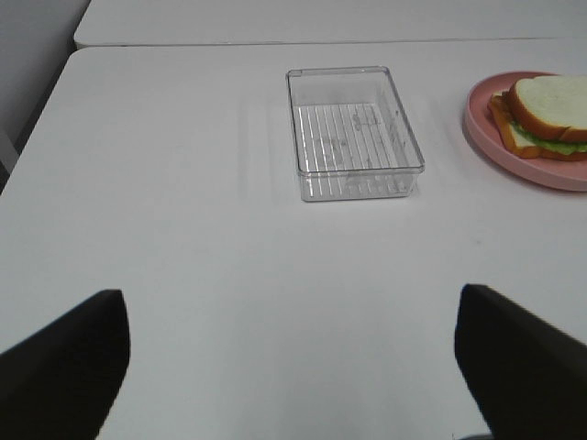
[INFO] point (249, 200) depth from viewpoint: 50 centimeters
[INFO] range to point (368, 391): 36 centimeters
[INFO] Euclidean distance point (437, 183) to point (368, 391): 26 centimeters
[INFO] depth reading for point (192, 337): 39 centimeters
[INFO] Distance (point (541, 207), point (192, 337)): 39 centimeters
